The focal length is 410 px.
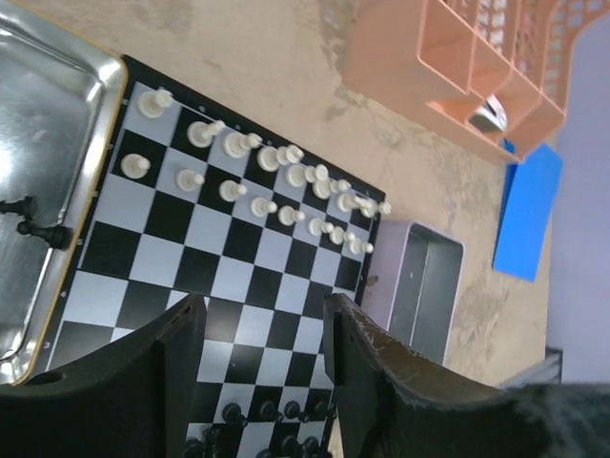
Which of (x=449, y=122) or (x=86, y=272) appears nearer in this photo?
(x=86, y=272)

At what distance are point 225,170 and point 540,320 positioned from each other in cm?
70.0

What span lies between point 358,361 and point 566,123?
0.89 m

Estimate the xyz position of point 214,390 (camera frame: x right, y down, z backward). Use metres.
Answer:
(-0.070, 0.126, -0.314)

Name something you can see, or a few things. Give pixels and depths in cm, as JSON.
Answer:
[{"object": "grey rectangular metal tin", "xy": [424, 286], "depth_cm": 50.3}]

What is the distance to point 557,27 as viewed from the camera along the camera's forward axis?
22.35 inches

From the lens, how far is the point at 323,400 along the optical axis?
39.0cm

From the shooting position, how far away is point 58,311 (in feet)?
0.80

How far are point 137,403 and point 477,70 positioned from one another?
0.49 metres

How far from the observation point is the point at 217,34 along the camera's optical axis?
1.053 ft

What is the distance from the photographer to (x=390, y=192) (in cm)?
46.6

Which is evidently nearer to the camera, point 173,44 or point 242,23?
point 173,44

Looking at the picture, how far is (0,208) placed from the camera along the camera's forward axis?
0.23 metres

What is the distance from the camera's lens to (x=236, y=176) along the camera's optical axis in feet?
1.04

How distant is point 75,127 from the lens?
255 millimetres

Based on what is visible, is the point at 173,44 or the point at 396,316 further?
the point at 396,316

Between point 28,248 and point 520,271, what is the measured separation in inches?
27.18

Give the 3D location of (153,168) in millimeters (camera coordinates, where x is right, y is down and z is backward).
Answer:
(-104, -41, -277)
